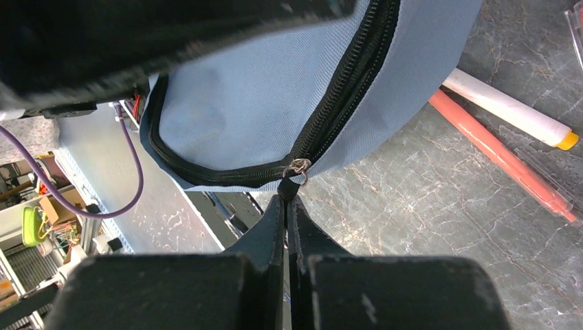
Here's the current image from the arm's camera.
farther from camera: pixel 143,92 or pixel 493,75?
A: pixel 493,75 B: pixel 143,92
B: pixel 143,92
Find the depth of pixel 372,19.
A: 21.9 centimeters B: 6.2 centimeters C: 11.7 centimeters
C: 11.7 centimeters
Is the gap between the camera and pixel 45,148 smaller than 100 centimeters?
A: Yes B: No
A: Yes
